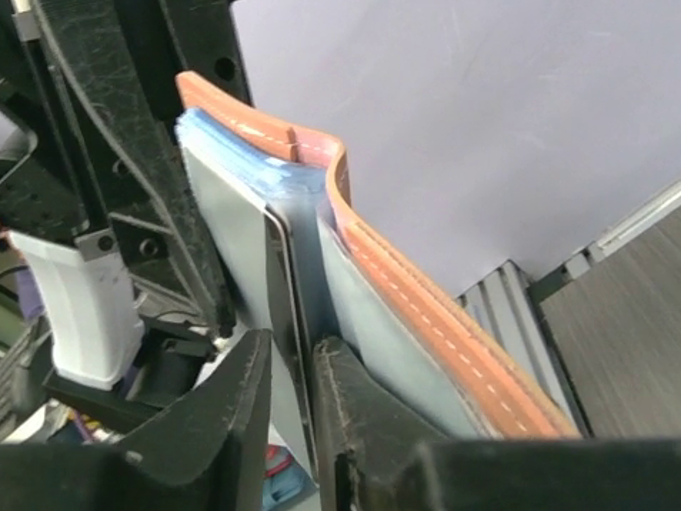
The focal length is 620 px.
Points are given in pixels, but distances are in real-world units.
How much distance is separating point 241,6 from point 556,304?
0.44m

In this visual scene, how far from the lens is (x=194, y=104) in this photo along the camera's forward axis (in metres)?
0.16

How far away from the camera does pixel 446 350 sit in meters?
0.10

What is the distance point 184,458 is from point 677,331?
21.68 inches

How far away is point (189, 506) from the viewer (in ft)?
0.15

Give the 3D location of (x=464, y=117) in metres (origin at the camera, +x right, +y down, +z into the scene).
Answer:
(0.129, -0.144, 0.660)

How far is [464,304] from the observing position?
77.9cm

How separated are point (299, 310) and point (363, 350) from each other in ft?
0.06

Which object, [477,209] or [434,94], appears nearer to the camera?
[434,94]

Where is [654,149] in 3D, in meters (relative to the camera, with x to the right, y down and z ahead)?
(0.334, -0.113, 0.680)

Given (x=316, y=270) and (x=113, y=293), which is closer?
(x=316, y=270)

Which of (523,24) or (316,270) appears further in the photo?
(523,24)

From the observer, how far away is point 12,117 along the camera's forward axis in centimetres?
28.6

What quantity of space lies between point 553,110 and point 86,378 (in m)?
0.52

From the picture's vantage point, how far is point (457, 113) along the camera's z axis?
657mm

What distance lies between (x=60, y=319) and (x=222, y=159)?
337mm

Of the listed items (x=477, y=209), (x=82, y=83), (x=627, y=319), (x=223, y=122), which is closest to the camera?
(x=223, y=122)

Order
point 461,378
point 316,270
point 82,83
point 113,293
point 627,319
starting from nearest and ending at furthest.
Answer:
point 461,378
point 316,270
point 82,83
point 113,293
point 627,319

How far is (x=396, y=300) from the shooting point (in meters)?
0.11

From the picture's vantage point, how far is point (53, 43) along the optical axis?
0.18m

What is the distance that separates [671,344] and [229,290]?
476 mm

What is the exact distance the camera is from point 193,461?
6.8 cm

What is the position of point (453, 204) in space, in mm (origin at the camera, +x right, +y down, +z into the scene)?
(128, -58, 721)
